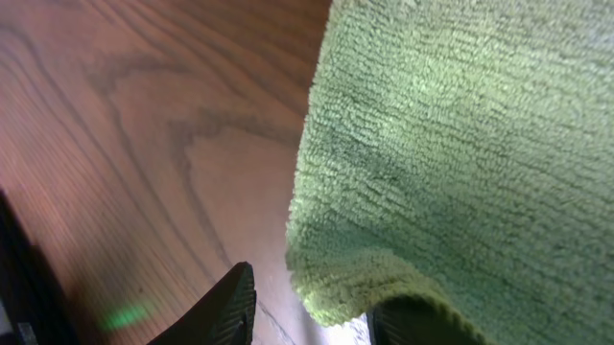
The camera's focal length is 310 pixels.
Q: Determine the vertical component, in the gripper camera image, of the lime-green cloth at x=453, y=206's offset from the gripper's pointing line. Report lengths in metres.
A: up: 0.025 m
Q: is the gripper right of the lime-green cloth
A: no
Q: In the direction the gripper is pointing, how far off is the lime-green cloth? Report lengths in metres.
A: about 0.005 m
